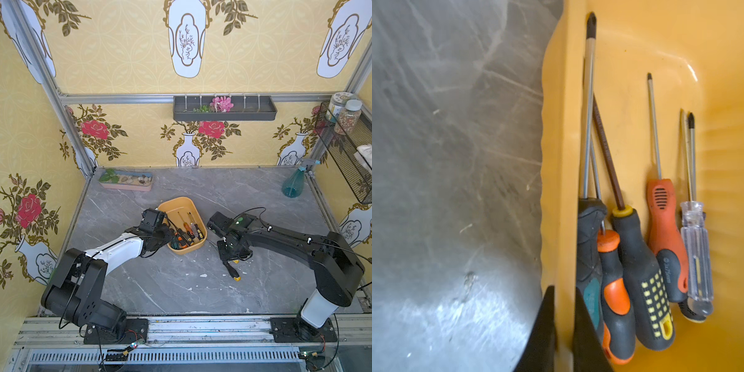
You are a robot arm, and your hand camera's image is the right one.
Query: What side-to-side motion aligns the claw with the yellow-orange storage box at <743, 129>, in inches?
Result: Roughly 5.3 inches to the right for the yellow-orange storage box at <743, 129>.
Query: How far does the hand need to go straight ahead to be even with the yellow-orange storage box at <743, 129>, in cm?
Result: 9.0 centimetres in the pointing direction.
